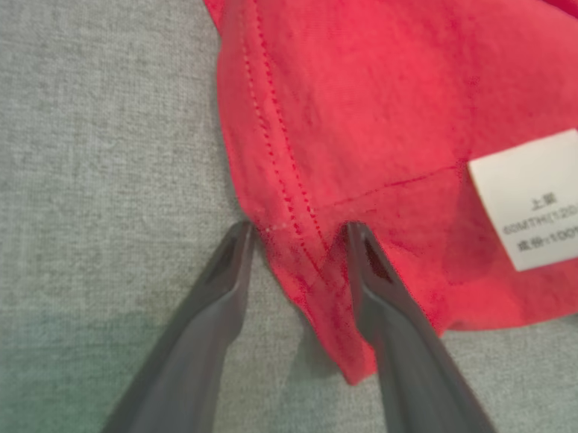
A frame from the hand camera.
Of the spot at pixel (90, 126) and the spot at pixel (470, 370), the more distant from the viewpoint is the spot at pixel (470, 370).
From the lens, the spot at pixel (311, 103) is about 10 centimetres away.
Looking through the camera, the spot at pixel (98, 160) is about 9 centimetres away.
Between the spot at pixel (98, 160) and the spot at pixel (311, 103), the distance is 6 centimetres.
